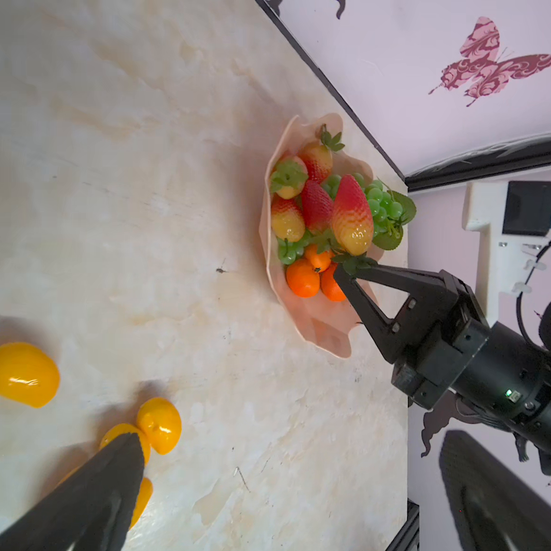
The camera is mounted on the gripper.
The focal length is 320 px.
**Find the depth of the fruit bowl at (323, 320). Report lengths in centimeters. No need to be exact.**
roughly 38 centimeters

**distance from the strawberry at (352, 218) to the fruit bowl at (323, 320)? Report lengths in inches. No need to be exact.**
roughly 7 inches

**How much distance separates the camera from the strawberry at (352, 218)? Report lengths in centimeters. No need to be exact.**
roughly 24 centimeters

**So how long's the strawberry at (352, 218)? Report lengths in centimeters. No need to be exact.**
roughly 6 centimeters

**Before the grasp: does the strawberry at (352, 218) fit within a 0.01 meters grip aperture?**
nope

